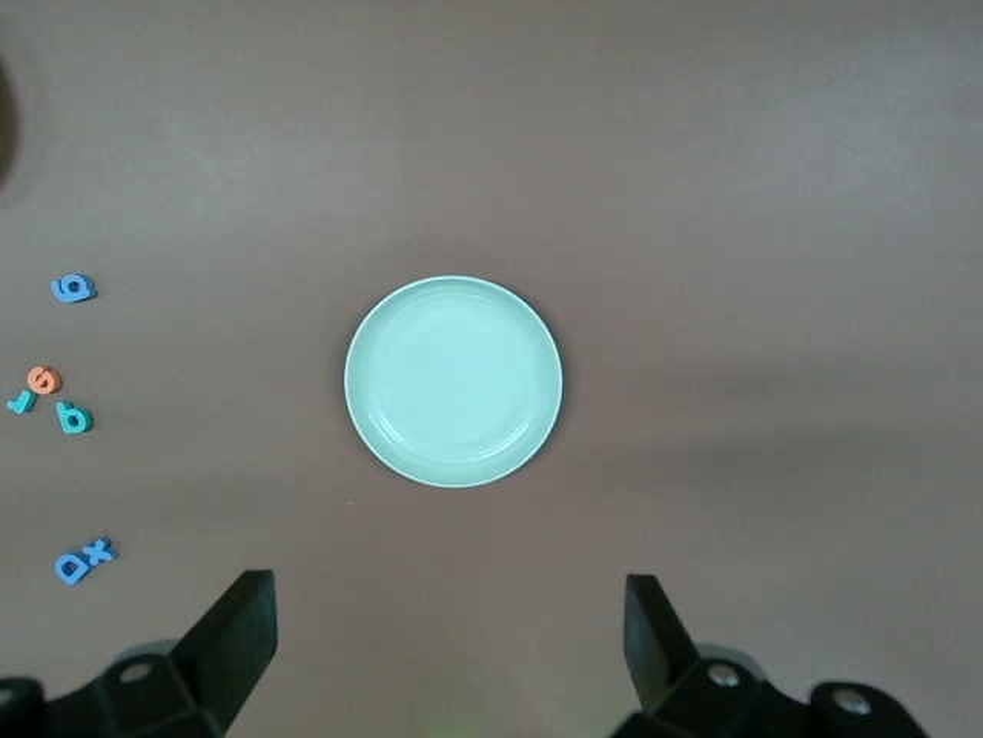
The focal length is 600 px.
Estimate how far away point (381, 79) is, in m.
0.513
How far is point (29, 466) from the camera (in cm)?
59.2
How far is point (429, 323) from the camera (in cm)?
55.2
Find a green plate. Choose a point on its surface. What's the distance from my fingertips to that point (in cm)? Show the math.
Where the fingertips would meet: at (456, 588), depth: about 16.4 cm
Green plate: at (452, 368), depth: about 56.1 cm
Ahead = object depth - fingertip depth = 56.1 - 16.4 = 39.7 cm
Right of the fingertips: about -3.0 cm
Down from the fingertips: about -6.3 cm
Distance = sqrt(ahead^2 + right^2 + down^2) = sqrt(39.7^2 + (-3.0)^2 + (-6.3)^2) = 40.3 cm
